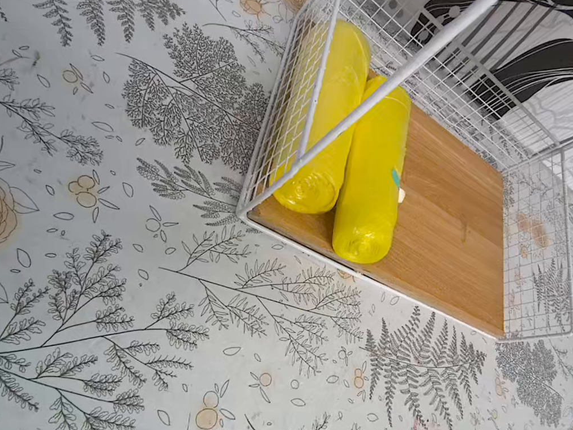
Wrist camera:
distance camera point column 261, row 390
=> 24.2 centimetres
Which one is closer up, point column 555, row 234 or point column 354, row 179?
=> point column 354, row 179
What depth does the camera see point column 220, row 9 at?
=> 31.9 centimetres
